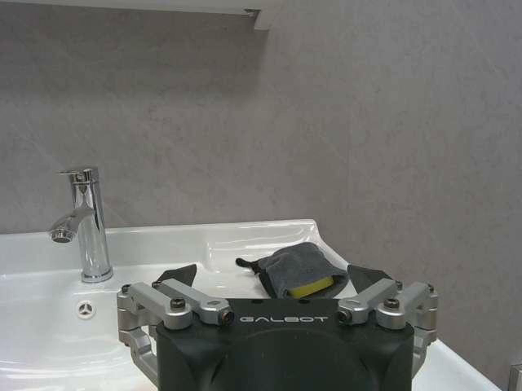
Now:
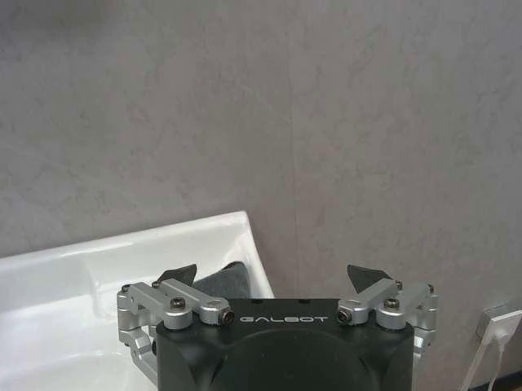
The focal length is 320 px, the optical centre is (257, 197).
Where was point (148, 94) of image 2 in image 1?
[265, 133]
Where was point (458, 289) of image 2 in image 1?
[483, 333]
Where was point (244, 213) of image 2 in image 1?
[313, 220]
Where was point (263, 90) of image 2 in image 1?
[333, 139]
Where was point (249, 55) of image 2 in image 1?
[326, 118]
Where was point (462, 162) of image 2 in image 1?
[470, 210]
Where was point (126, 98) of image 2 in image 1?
[253, 133]
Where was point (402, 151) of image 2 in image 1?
[424, 194]
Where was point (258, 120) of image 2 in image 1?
[328, 158]
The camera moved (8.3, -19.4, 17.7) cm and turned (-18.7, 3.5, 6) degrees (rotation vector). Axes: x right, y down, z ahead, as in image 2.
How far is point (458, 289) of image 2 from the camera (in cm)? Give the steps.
Same point in image 1: (483, 333)
Lens distortion: small
Corrected for the turn = (483, 333) rotated by (18.7, -3.5, -6) degrees = (448, 198)
Disparity in y = 198 - 289 = -91 px
Pixels from centre = 198 - 197 = 1 px
Depth = (focal length * move down - pixels from centre * move ahead) / disparity = (320 * (-19.4) - 1 * 17.7) / (-91) = (-6208 - 17.7) / (-91) = -6225.7 / (-91) = 68.4 cm
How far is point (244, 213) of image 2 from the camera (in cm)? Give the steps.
Same point in image 1: (313, 220)
Lens distortion: small
Corrected for the turn = (313, 220) rotated by (18.7, -3.5, -6) degrees = (291, 109)
Disparity in y = 109 - 213 = -104 px
Pixels from centre = 109 - 197 = -88 px
Depth = (focal length * move down - pixels from centre * move ahead) / disparity = (320 * (-19.4) - (-88) * 17.7) / (-104) = (-6208 - (-1557.6)) / (-104) = -4650.4 / (-104) = 44.7 cm
